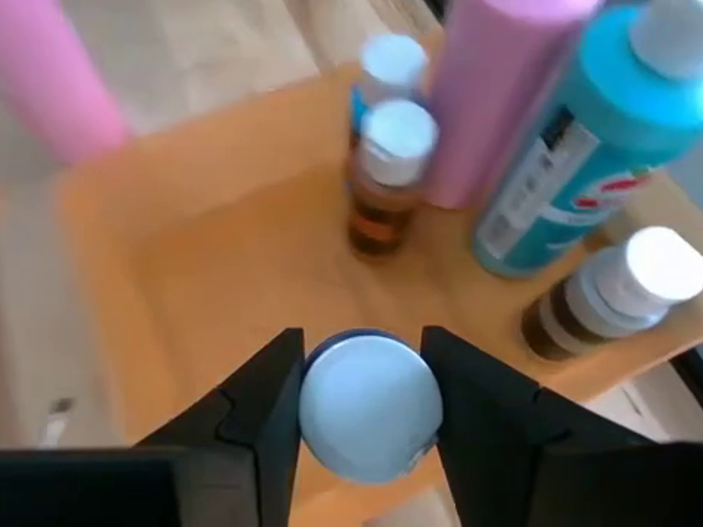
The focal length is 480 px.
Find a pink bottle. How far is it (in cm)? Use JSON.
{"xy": [14, 33], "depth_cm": 20.3}
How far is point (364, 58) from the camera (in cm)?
19.4
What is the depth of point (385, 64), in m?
0.192
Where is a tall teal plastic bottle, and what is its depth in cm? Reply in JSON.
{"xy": [653, 86], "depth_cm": 13.9}
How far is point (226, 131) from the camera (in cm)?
23.1
